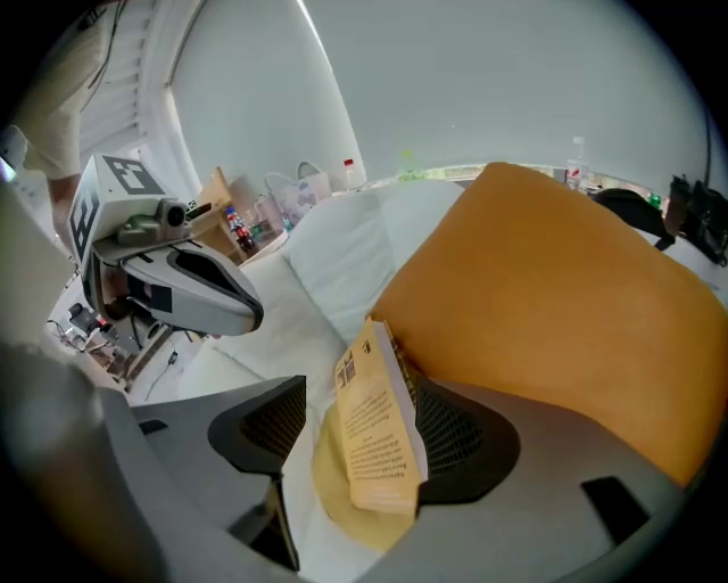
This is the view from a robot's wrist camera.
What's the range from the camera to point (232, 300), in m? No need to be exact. 0.10 m
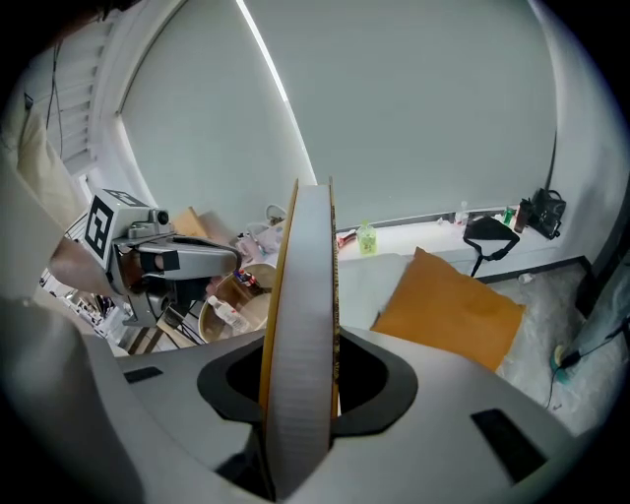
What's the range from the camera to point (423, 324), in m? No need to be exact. 0.40 m
